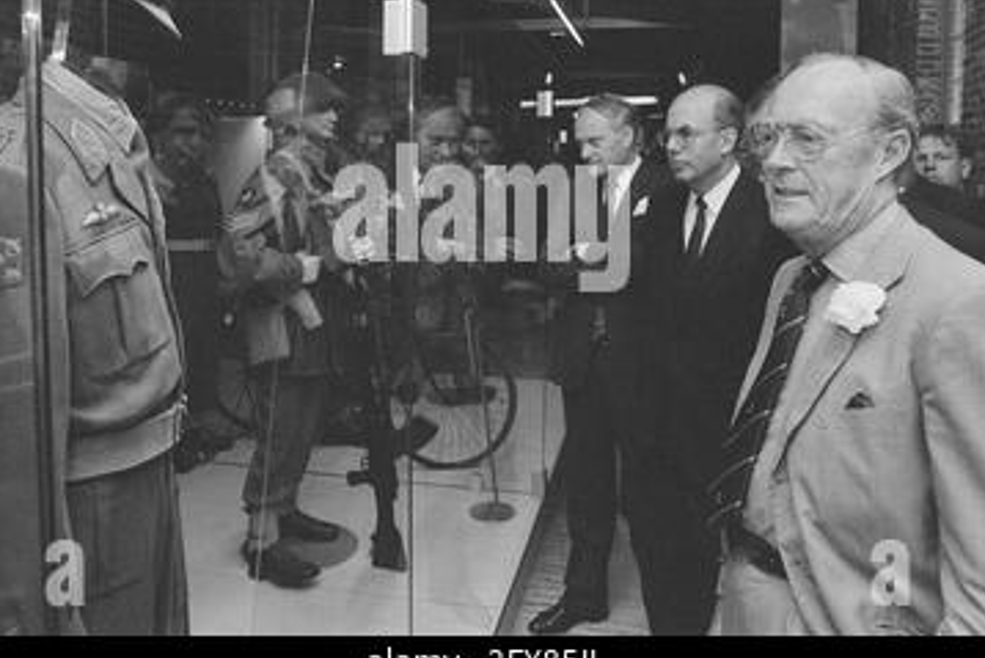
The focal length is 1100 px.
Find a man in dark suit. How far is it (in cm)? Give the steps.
Pixel: (697, 345)
Edge pixels: (669, 631), (719, 92)
Span in pixels = sqrt((719 - 669)^2 + (631 - 92)^2) = 541 px
Real span ≈ 147.1 cm
Depth = focal length * real span / span in pixels = 1100 * 147.1 / 541 = 299.1 cm
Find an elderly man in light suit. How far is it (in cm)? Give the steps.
Pixel: (887, 403)
Edge pixels: (826, 56), (931, 629)
Span in pixels = sqrt((931 - 826)^2 + (629 - 56)^2) = 583 px
Real span ≈ 84.7 cm
Depth = focal length * real span / span in pixels = 1100 * 84.7 / 583 = 159.8 cm
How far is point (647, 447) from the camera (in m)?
3.179
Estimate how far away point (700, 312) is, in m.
2.931
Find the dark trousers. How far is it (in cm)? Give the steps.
Pixel: (595, 474)
Edge pixels: (584, 609), (603, 345)
Span in pixels = sqrt((603 - 584)^2 + (609 - 345)^2) = 265 px
Real span ≈ 81.3 cm
Depth = focal length * real span / span in pixels = 1100 * 81.3 / 265 = 337.5 cm
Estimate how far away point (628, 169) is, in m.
3.374
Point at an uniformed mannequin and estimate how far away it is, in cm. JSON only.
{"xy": [81, 334], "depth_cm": 174.0}
